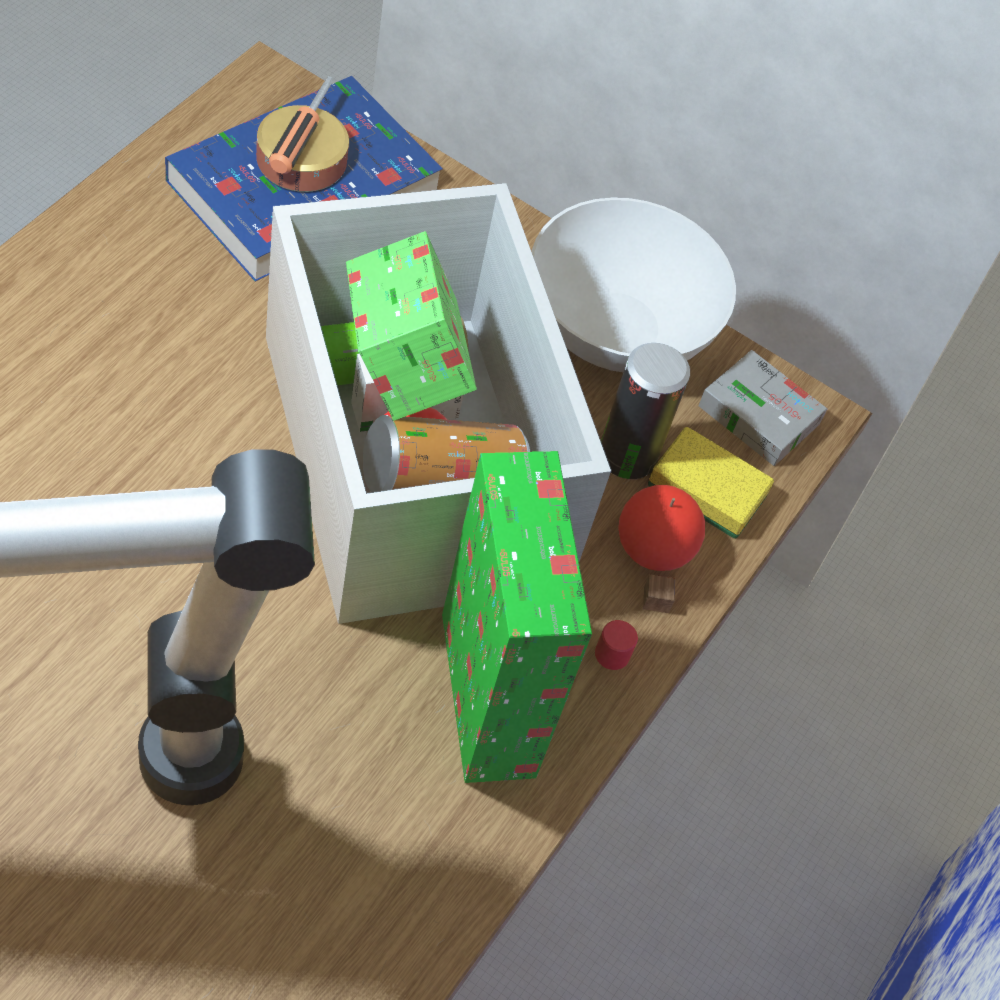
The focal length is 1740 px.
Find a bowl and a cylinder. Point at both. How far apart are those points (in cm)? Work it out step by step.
Bowl: pixel (632, 280), depth ≈ 165.1 cm
Cylinder: pixel (616, 644), depth ≈ 139.7 cm
Gap in the image plane ≈ 32.6 cm
Depth gap = 165.1 − 139.7 = 25.4 cm
Total distance = √(gap in the image plane² + depth gap²) = √(32.6² + 25.4²) = 41.3 cm
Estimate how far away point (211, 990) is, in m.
1.23
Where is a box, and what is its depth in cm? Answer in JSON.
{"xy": [409, 326], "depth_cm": 131.0}
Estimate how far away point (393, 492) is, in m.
1.28
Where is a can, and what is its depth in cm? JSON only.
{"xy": [314, 158], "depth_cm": 159.8}
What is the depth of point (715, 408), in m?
1.57
